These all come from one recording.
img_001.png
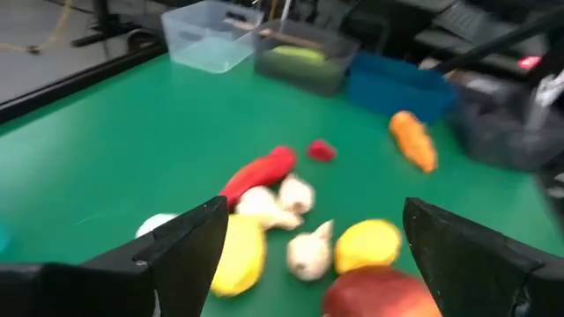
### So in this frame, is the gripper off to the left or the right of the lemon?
left

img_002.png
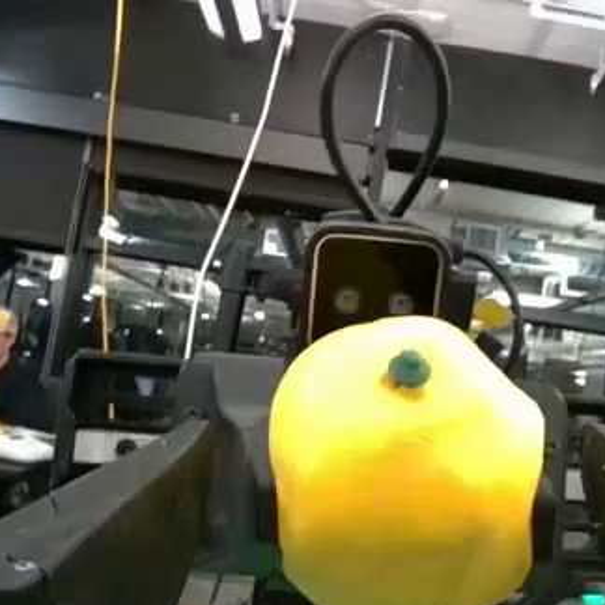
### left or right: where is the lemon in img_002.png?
right

